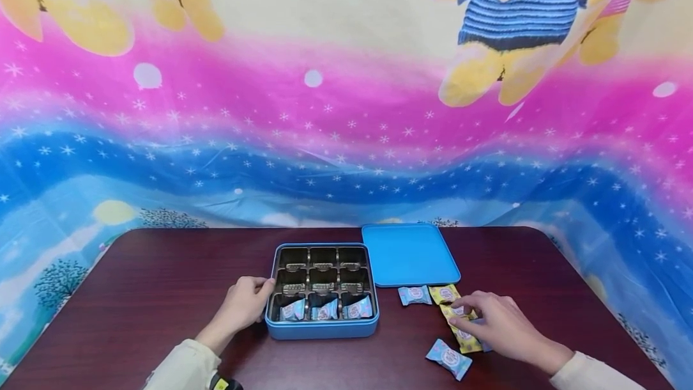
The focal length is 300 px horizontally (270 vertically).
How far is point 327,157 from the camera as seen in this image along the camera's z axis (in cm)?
54.5

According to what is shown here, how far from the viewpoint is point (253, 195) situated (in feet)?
2.12

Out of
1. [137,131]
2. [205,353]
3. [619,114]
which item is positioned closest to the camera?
[205,353]

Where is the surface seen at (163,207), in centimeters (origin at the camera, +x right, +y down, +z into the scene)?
(-38.0, 3.0, 62.0)

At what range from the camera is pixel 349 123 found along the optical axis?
0.50 meters

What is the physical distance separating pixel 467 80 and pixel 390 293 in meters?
0.42

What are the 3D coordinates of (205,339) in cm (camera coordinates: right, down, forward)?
(-18.2, 20.8, 37.8)

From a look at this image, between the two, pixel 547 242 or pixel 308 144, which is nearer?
pixel 308 144

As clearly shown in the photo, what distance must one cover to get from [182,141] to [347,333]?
458 millimetres

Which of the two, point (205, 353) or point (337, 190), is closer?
point (205, 353)

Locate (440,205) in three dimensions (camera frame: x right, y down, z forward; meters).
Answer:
(0.224, 0.028, 0.715)

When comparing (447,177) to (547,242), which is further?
(547,242)

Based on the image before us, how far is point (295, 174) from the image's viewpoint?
576 mm

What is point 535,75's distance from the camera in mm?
453

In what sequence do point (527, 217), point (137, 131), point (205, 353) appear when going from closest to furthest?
1. point (205, 353)
2. point (137, 131)
3. point (527, 217)

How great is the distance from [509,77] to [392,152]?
208 mm

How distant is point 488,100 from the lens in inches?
18.37

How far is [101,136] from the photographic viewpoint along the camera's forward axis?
1.676 feet

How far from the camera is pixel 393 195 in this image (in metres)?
0.63

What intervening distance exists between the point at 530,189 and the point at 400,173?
310mm

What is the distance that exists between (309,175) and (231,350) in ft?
1.17

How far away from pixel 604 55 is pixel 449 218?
42.1cm

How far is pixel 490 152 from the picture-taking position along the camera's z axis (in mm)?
636
